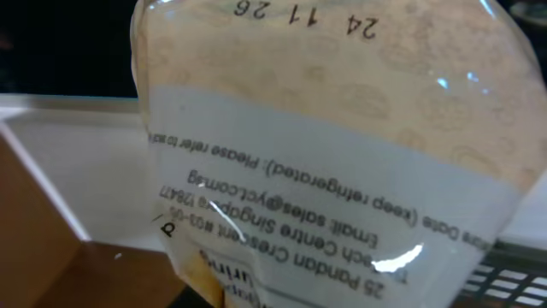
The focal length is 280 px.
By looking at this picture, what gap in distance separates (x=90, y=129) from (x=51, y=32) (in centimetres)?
16.0

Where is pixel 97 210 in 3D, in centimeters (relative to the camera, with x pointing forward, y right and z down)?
(63.1, -40.4, 12.7)

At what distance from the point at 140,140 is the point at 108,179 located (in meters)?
0.15

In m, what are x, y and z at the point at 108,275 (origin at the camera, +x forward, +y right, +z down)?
(0.640, -0.387, 0.283)

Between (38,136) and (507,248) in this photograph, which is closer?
(507,248)

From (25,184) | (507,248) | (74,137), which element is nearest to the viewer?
(507,248)

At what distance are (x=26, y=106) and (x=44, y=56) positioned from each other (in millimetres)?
103

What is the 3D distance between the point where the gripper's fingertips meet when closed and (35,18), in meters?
0.55

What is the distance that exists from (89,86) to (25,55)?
111mm

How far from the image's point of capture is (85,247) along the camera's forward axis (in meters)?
0.71

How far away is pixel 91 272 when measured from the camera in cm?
64.8

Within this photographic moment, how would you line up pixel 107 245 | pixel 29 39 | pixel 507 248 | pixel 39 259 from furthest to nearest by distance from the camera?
1. pixel 107 245
2. pixel 39 259
3. pixel 29 39
4. pixel 507 248

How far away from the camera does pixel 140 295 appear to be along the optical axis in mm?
600

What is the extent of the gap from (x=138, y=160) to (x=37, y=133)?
203 millimetres

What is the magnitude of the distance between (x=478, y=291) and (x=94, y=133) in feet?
2.18

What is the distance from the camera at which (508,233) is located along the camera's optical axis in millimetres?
451

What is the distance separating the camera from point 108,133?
0.49m

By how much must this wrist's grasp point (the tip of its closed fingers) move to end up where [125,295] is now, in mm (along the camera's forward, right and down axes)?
(506, -325, 274)

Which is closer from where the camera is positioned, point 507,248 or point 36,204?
point 507,248

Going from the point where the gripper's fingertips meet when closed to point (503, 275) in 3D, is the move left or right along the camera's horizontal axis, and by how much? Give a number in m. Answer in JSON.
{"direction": "right", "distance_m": 0.305}

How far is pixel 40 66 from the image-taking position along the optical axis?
0.47 meters

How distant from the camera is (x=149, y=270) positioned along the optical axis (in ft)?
2.12

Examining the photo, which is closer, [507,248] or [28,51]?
[507,248]

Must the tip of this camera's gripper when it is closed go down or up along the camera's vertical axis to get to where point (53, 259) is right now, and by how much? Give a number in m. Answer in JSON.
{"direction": "down", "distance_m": 0.208}

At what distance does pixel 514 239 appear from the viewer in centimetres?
45.4

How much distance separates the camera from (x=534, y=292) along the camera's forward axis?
36.4 centimetres

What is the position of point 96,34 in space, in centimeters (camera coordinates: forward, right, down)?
(42.2, -27.3, -18.4)
